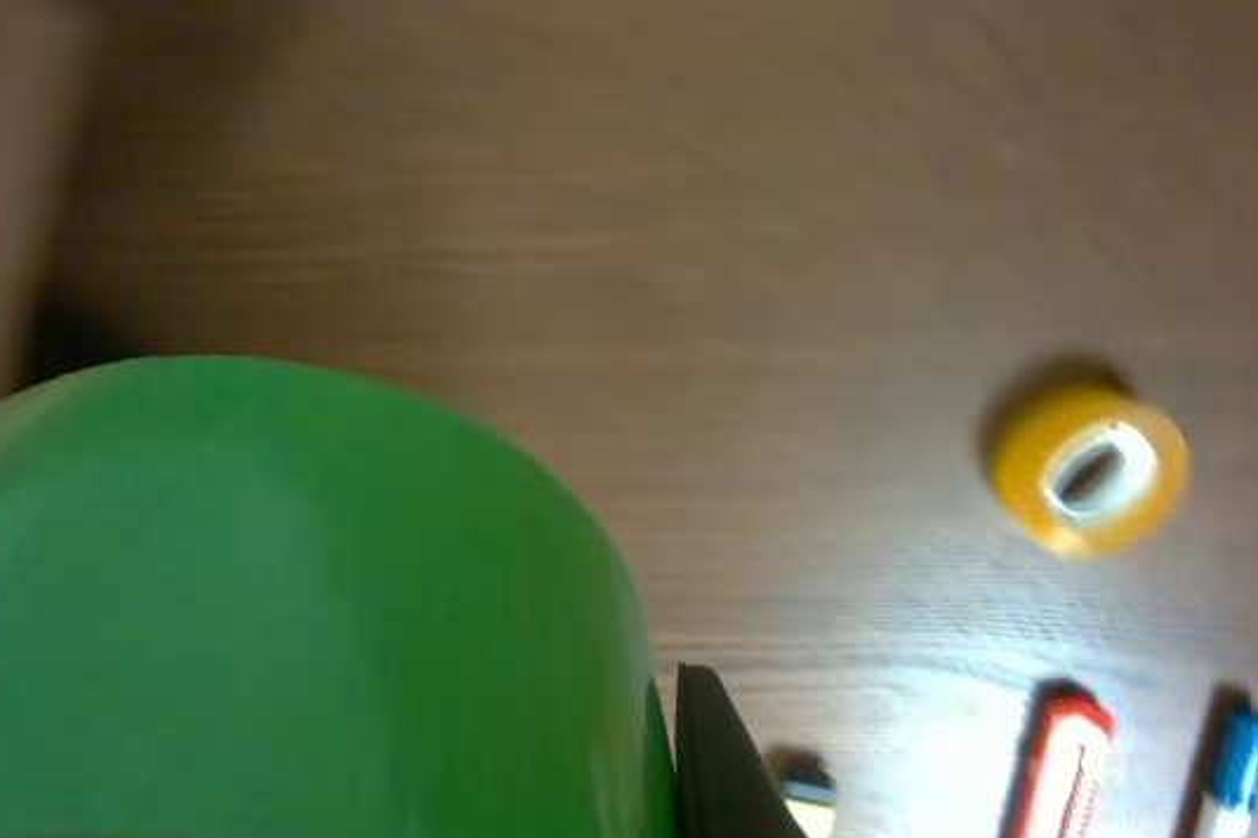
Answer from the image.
Can you see whether the green roll seen at [274, 634] or the yellow tape roll seen at [1089, 448] is farther from the camera? Reply in plain English.
That would be the yellow tape roll.
is the yellow tape roll seen at [1089, 448] thinner than 10cm across
(yes/no)
yes
Give me the range from the camera to the blue marker seen at [1230, 792]. In centimeters, please. Reply in plain English.
Around 29.2cm.
